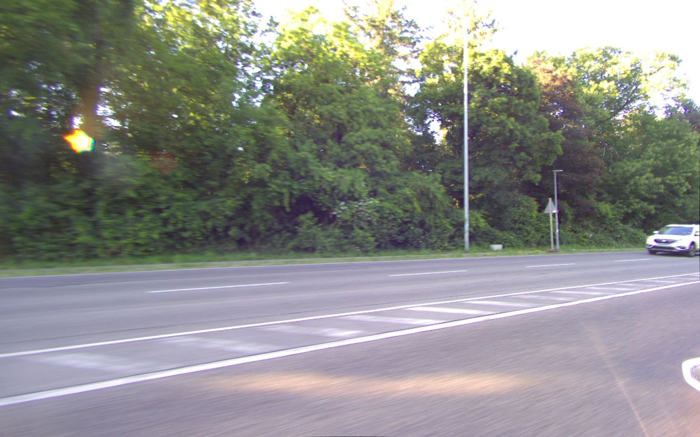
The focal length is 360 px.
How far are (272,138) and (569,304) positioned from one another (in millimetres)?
14037

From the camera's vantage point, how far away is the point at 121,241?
1396 centimetres

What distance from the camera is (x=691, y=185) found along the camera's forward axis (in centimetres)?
3326

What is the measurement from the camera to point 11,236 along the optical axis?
12.2 m

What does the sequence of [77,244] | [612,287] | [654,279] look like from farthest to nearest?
1. [77,244]
2. [654,279]
3. [612,287]

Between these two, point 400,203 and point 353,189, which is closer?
point 353,189

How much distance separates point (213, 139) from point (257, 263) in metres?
8.16

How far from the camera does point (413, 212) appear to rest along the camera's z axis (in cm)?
2037

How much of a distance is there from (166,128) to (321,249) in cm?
893

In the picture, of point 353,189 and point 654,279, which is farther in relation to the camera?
point 353,189

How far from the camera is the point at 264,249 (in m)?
16.9

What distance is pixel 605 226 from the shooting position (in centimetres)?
2958

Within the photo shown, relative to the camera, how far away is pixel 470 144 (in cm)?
2503

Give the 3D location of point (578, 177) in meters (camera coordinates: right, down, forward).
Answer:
(17.31, -3.24, 27.51)

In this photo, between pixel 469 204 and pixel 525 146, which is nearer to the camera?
pixel 525 146

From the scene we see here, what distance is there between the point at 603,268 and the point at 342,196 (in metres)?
11.5

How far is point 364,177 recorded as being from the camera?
2069 centimetres

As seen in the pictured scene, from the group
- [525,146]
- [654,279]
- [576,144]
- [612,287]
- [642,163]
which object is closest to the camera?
[612,287]

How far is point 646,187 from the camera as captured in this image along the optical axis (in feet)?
104

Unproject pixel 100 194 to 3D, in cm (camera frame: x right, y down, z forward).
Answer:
(-981, -100, 1398)

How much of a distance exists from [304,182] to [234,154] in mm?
3385

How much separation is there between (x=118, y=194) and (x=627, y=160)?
130 ft

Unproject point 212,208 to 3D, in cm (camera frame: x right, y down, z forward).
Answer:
(-616, -52, 1575)
